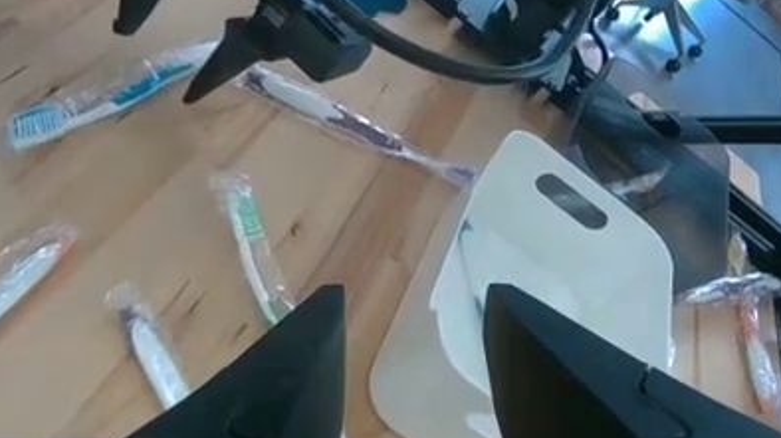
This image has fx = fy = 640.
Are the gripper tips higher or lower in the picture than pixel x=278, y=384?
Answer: Higher.
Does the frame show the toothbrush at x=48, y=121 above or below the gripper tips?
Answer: Above.
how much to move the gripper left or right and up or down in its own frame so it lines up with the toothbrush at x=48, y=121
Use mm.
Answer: Left by 180 mm and down by 26 mm.
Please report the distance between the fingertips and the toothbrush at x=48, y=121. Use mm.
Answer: 296 mm.
